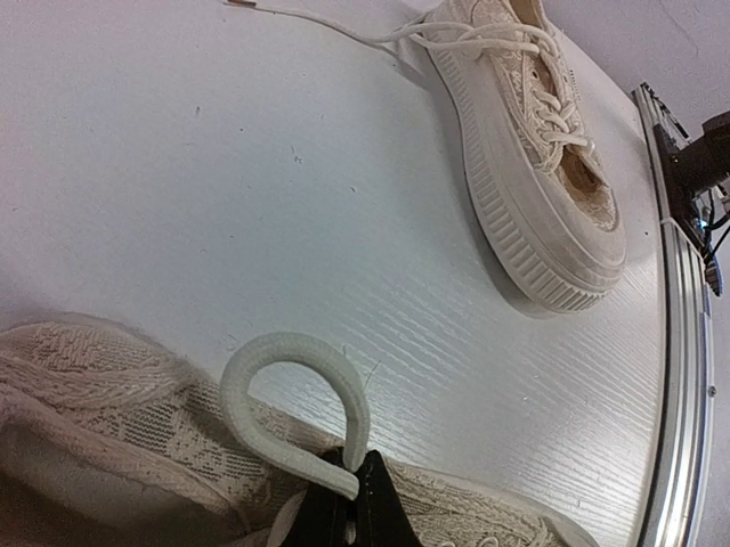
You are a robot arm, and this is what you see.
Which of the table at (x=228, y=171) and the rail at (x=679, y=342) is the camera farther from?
The rail lies farther out.
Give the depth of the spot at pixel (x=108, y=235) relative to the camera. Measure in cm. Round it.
The spot at pixel (x=108, y=235) sits about 13 cm away.
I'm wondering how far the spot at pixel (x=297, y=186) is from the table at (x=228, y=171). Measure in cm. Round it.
Estimated: 3 cm.
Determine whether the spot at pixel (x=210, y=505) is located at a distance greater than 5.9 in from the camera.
nope
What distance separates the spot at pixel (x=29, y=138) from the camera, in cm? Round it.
Approximately 13 cm.
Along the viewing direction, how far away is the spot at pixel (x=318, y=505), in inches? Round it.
Estimated at 3 in.
